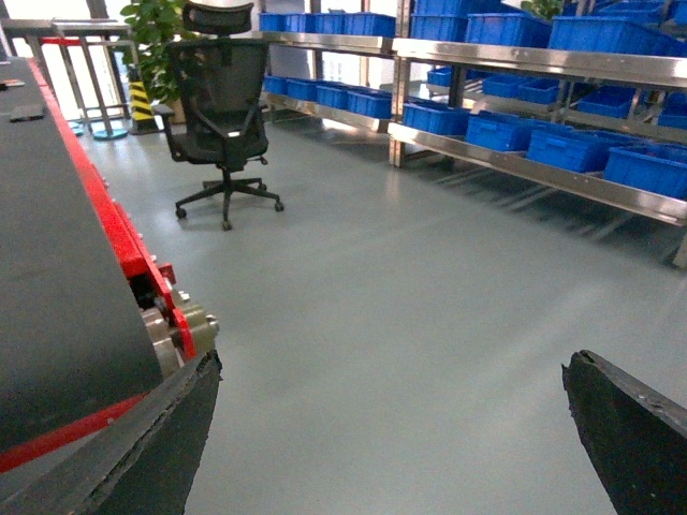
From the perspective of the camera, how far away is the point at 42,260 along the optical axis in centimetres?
57.2

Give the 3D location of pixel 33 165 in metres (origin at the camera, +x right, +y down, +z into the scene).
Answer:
(-0.672, -0.214, 0.911)

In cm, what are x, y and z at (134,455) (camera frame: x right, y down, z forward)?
(-3.4, 3.0, 6.7)

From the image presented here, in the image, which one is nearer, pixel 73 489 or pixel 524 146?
pixel 73 489

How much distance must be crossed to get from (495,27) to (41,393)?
2549mm

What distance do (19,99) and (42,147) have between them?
0.749 meters

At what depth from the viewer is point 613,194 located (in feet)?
6.756

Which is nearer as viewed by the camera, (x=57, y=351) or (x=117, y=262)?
(x=57, y=351)

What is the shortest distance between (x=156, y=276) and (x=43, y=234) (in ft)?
0.782

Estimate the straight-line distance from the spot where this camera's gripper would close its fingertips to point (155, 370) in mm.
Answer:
429

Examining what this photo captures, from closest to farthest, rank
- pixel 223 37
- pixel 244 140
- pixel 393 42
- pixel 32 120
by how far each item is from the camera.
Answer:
pixel 32 120 → pixel 223 37 → pixel 244 140 → pixel 393 42

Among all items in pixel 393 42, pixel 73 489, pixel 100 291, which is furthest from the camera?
pixel 393 42

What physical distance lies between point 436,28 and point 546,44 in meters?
0.641

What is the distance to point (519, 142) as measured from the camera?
101.04 inches

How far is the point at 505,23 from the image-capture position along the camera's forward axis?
2.220 meters

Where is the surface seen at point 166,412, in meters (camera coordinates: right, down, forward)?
(-0.033, 0.026, 0.076)

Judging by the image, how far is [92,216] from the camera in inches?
27.30

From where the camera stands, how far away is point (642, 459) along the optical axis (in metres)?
0.078

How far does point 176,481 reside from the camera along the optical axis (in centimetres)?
8.1

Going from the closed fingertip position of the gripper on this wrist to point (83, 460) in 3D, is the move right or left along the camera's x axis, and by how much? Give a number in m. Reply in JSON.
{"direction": "left", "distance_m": 0.050}

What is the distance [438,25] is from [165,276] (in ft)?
8.368

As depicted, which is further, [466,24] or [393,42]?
[393,42]

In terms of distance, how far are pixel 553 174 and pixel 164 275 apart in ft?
7.180

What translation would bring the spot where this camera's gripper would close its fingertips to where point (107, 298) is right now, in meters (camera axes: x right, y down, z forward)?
(-0.290, 0.015, 0.396)

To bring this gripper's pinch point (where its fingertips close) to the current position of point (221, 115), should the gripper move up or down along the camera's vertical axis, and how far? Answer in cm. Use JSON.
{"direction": "up", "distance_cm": 82.1}

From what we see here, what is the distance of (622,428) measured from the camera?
0.083 m

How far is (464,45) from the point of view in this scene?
241.8cm
